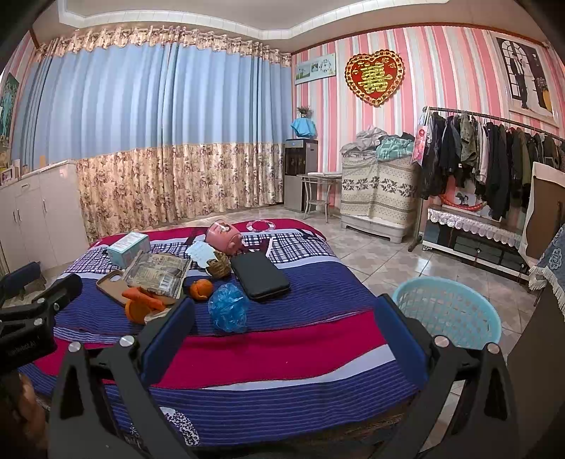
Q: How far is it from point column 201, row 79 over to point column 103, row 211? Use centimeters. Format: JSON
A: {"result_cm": 193.1}
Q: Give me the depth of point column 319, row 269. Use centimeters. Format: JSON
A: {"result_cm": 45.3}
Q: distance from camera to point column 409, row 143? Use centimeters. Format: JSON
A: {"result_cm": 167.9}
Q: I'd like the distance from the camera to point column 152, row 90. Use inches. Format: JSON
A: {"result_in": 68.6}
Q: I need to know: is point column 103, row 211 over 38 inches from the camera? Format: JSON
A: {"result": true}
